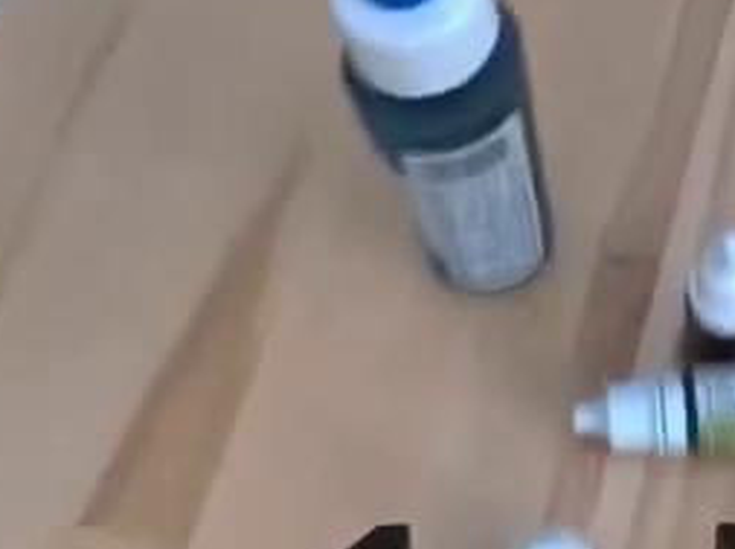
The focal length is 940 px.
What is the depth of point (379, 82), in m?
0.172
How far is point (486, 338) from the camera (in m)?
0.246
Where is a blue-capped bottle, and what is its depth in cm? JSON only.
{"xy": [440, 88], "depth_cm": 17.0}
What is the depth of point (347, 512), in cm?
23.7
